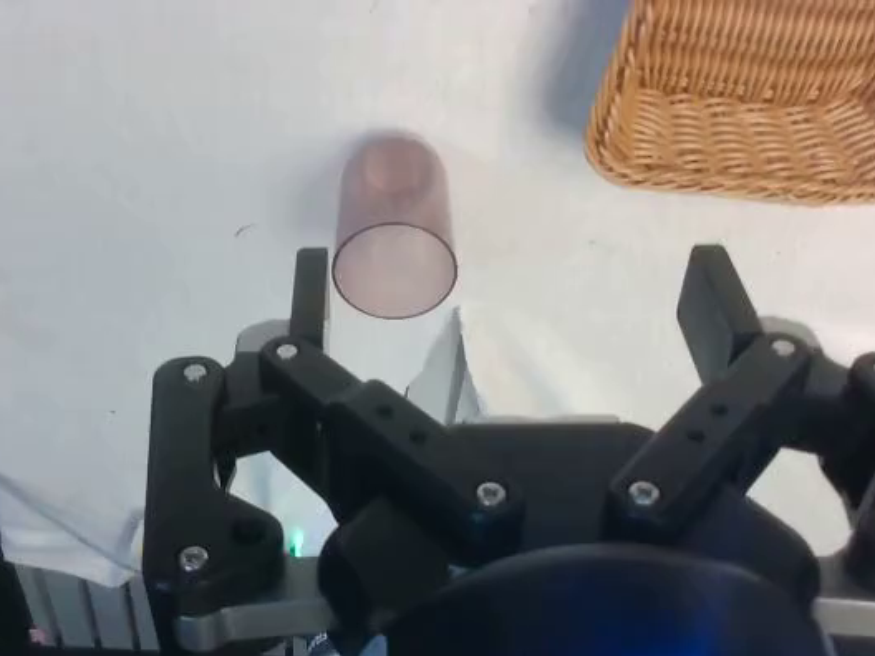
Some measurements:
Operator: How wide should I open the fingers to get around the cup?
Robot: 6.2 cm
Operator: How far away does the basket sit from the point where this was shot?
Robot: It's about 56.0 cm away.
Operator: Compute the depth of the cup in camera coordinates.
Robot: Somewhere near 53.7 cm.
